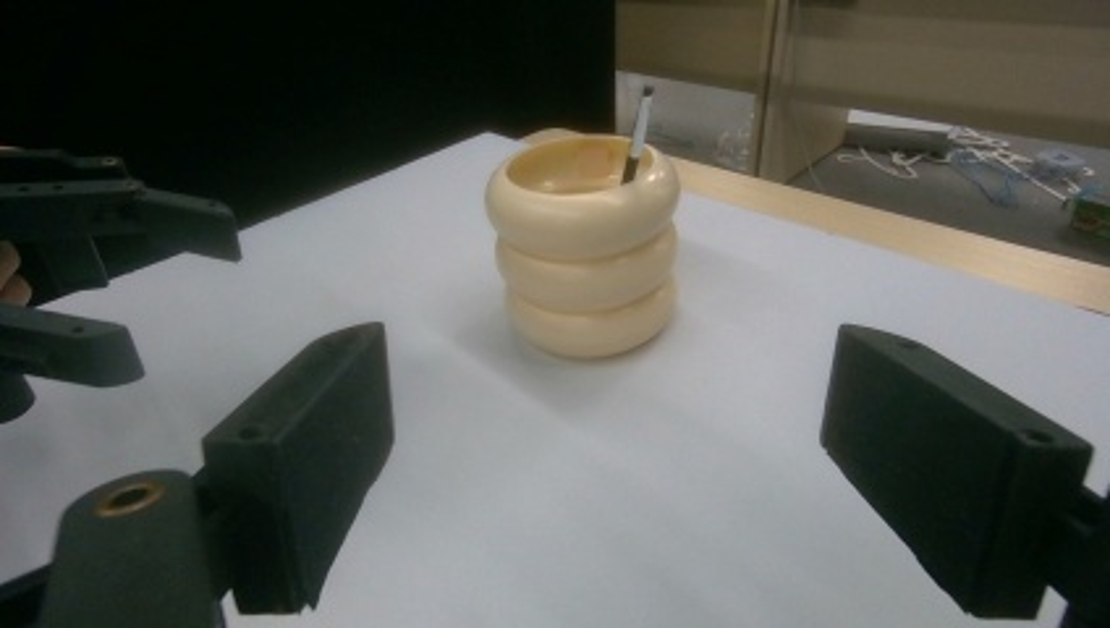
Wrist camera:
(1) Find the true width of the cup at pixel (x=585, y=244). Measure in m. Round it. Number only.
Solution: 0.10
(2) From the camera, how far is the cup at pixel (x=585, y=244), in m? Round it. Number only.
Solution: 0.27
